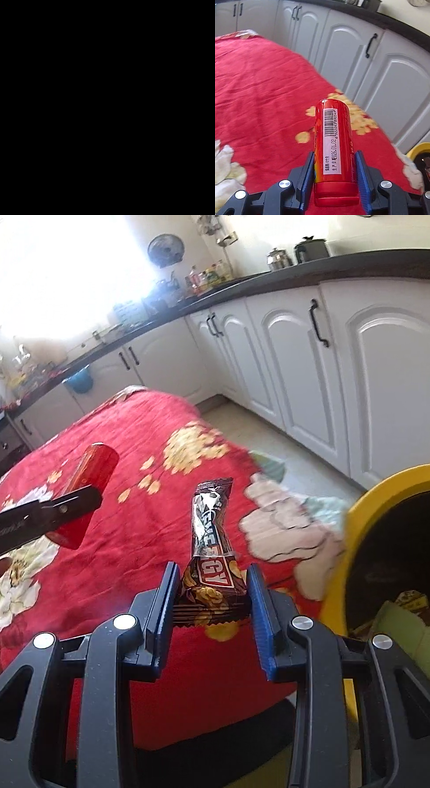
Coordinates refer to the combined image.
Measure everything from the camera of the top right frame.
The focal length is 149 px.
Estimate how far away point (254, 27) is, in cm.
109.3
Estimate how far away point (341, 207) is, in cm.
13.8
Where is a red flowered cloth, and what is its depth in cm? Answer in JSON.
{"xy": [237, 83], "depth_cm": 21.2}
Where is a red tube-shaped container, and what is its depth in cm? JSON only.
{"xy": [333, 146], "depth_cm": 10.8}
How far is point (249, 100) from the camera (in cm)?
19.6
